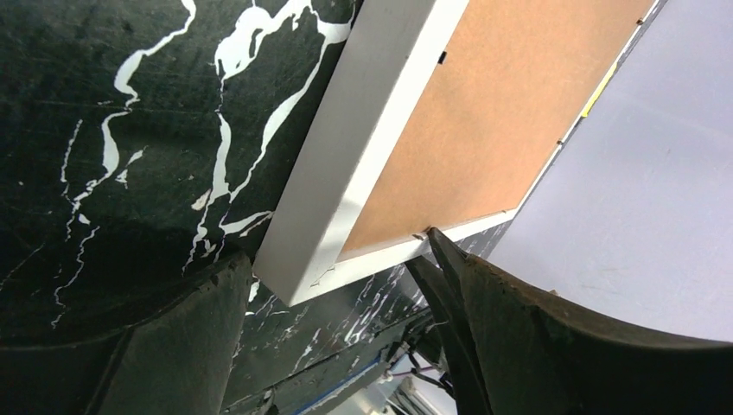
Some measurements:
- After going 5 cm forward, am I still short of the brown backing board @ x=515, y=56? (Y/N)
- Y
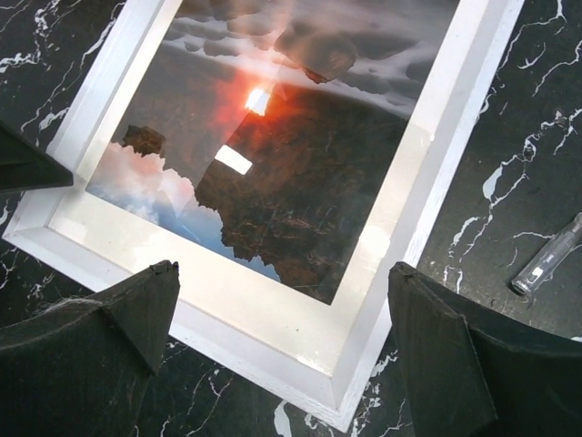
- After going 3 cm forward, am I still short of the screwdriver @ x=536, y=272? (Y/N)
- Y
